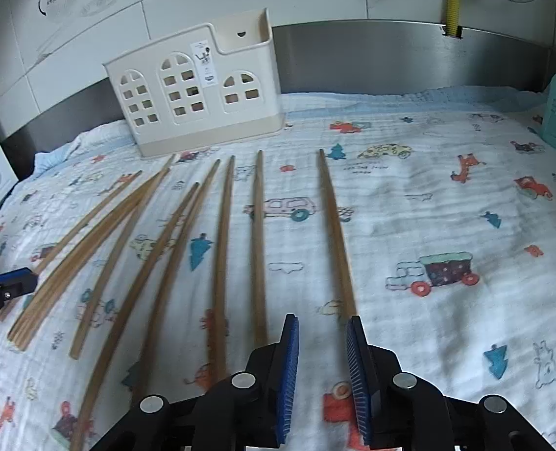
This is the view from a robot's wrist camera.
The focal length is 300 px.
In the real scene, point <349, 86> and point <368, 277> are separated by 32.8 cm, point to point.
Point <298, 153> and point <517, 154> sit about 22.9 cm from each other.
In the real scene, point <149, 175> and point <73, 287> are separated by 15.6 cm, point to point.
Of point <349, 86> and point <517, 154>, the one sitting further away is point <349, 86>.
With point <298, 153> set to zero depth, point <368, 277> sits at -12.1 cm.
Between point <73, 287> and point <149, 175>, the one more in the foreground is point <73, 287>.
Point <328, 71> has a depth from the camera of 38.3 cm.
